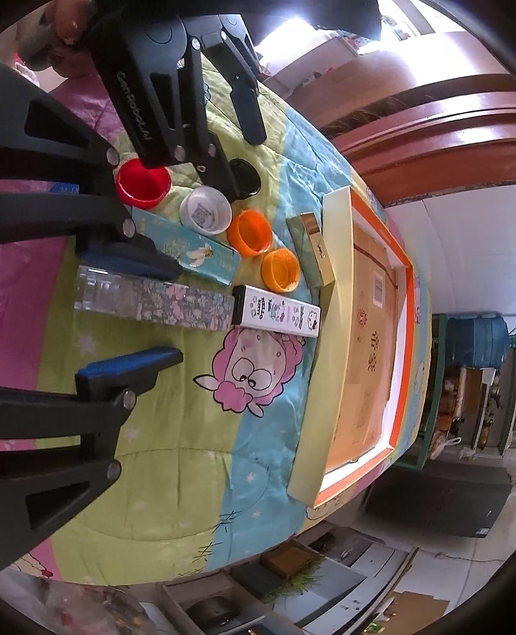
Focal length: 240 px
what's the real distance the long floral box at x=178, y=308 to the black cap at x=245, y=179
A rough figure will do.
10 centimetres
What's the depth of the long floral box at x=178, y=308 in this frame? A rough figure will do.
11 centimetres
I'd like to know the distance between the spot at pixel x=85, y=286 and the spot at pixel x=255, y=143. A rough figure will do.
17 centimetres
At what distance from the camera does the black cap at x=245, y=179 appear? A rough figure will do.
15 centimetres
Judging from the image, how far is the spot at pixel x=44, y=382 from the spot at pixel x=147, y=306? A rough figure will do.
7 centimetres
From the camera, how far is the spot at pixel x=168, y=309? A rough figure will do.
11 centimetres
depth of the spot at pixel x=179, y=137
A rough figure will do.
8 centimetres
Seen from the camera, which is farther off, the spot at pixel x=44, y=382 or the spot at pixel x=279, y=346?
the spot at pixel x=279, y=346
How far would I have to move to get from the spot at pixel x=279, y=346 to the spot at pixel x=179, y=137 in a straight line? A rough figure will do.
15 centimetres
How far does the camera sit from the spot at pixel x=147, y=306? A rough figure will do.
10 centimetres
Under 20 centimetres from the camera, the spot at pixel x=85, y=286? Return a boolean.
true
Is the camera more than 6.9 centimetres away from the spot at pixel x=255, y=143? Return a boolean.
true
